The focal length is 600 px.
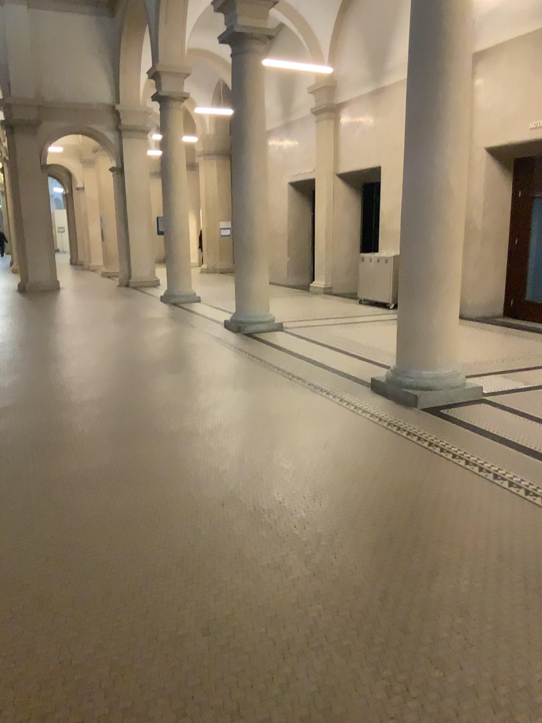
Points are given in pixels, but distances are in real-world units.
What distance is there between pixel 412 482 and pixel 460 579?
3.30 ft

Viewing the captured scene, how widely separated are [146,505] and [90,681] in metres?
1.33

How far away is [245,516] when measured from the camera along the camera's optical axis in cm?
323

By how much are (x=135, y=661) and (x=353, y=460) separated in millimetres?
2144

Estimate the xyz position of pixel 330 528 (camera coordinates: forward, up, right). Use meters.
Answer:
(3.10, -0.90, 0.31)

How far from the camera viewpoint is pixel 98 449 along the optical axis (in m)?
4.22

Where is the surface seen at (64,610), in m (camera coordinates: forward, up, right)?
(2.45, -1.05, -0.84)

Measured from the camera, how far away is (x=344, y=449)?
4199mm

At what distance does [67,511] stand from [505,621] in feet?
7.37

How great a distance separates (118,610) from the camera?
244 cm

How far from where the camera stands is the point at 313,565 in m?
2.76

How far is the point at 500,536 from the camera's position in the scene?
2988 mm

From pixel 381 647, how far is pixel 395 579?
0.45 metres

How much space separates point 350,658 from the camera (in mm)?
2168

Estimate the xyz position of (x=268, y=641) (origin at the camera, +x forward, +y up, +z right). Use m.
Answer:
(2.26, -1.08, -0.01)

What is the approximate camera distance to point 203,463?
3992mm

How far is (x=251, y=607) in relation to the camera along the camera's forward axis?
2.46 meters
